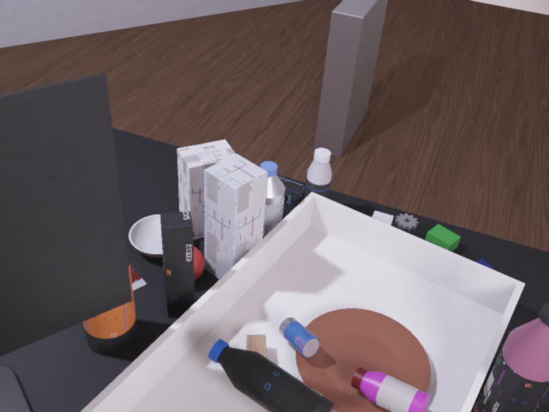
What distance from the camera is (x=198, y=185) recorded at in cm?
101.7

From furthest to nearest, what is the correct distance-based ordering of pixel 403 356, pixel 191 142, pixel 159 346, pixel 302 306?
pixel 191 142, pixel 302 306, pixel 403 356, pixel 159 346

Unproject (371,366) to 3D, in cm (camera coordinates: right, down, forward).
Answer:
(14.7, 24.1, 88.3)

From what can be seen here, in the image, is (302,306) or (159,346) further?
(302,306)

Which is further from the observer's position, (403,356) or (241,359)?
(403,356)

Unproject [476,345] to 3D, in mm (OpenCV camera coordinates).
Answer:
(322, 222, 934)

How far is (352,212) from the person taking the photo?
106.5cm

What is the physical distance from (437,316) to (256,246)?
32.3cm

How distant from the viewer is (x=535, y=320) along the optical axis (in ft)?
2.372

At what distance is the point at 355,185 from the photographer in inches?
104.03

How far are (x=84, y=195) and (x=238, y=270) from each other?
0.336m

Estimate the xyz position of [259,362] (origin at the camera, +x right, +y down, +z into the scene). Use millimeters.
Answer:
(-19, 202, 756)

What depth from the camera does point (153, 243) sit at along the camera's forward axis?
106.8cm

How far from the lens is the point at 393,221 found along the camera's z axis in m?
1.174

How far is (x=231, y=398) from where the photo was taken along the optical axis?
827 mm

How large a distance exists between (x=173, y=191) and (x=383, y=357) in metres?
0.547

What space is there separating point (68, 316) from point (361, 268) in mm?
523

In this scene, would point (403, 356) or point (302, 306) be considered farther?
point (302, 306)

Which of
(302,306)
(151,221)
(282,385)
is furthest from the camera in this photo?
(151,221)

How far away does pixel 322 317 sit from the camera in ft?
3.076

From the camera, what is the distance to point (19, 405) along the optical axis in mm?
788

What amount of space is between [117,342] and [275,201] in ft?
1.183

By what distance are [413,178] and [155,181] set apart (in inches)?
68.86
